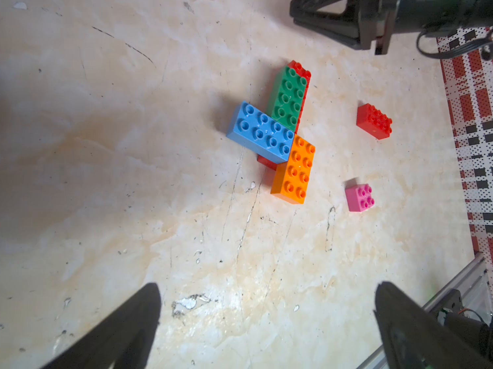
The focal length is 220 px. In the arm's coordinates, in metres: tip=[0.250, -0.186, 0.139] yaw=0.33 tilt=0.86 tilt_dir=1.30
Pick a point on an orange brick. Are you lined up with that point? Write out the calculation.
Orange brick: at (291, 179)
Where the gripper would land if lowered vertically: (189, 256)
Offset right in the image ≈ 0.086 m
Offset up in the image ≈ 0.067 m
Image right, in the arm's axes = (cos(yaw), sin(yaw)) = (cos(0.33), sin(0.33)) = (0.946, 0.324)
Image up, in the arm's axes = (-sin(yaw), cos(yaw)) = (-0.324, 0.946)
Move = offset right · image right + offset up · image up = 0.086 · (0.946, 0.324) + 0.067 · (-0.324, 0.946) = (0.060, 0.091) m
New position = tip + move = (0.250, -0.186) + (0.060, 0.091) = (0.310, -0.095) m
Distance to move = √(0.060² + 0.091²) = 0.109 m
Lined up (within 0.02 m)? 0.109 ≥ 0.02, so no
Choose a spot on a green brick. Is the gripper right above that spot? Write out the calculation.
Green brick: at (289, 88)
Where the gripper would land if lowered vertically: (189, 256)
Offset right in the image ≈ 0.082 m
Offset up in the image ≈ 0.160 m
Image right, in the arm's axes = (cos(yaw), sin(yaw)) = (cos(0.33), sin(0.33)) = (0.946, 0.324)
Image up, in the arm's axes = (-sin(yaw), cos(yaw)) = (-0.324, 0.946)
Move = offset right · image right + offset up · image up = 0.082 · (0.946, 0.324) + 0.160 · (-0.324, 0.946) = (0.026, 0.178) m
New position = tip + move = (0.250, -0.186) + (0.026, 0.178) = (0.276, -0.008) m
Distance to move = √(0.026² + 0.178²) = 0.180 m
Lined up (within 0.02 m)? 0.180 ≥ 0.02, so no
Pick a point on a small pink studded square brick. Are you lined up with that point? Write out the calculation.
Small pink studded square brick: at (361, 201)
Where the gripper would land if lowered vertically: (189, 256)
Offset right in the image ≈ 0.225 m
Offset up in the image ≈ 0.052 m
Image right, in the arm's axes = (cos(yaw), sin(yaw)) = (cos(0.33), sin(0.33)) = (0.946, 0.324)
Image up, in the arm's axes = (-sin(yaw), cos(yaw)) = (-0.324, 0.946)
Move = offset right · image right + offset up · image up = 0.225 · (0.946, 0.324) + 0.052 · (-0.324, 0.946) = (0.196, 0.122) m
New position = tip + move = (0.250, -0.186) + (0.196, 0.122) = (0.446, -0.064) m
Distance to move = √(0.196² + 0.122²) = 0.231 m
Lined up (within 0.02 m)? 0.231 ≥ 0.02, so no
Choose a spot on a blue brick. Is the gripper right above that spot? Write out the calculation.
Blue brick: at (256, 130)
Where the gripper would land if lowered vertically: (189, 256)
Offset right in the image ≈ 0.041 m
Offset up in the image ≈ 0.105 m
Image right, in the arm's axes = (cos(yaw), sin(yaw)) = (cos(0.33), sin(0.33)) = (0.946, 0.324)
Image up, in the arm's axes = (-sin(yaw), cos(yaw)) = (-0.324, 0.946)
Move = offset right · image right + offset up · image up = 0.041 · (0.946, 0.324) + 0.105 · (-0.324, 0.946) = (0.005, 0.113) m
New position = tip + move = (0.250, -0.186) + (0.005, 0.113) = (0.255, -0.073) m
Distance to move = √(0.005² + 0.113²) = 0.113 m
Lined up (within 0.02 m)? 0.113 ≥ 0.02, so no
